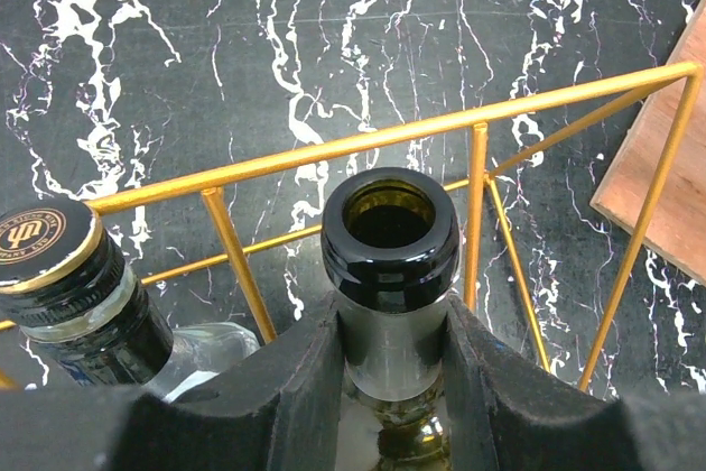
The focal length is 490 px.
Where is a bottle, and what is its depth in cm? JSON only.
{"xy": [50, 273], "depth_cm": 10.5}
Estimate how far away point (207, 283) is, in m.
0.329
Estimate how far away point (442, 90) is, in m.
0.368
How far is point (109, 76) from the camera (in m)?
0.325
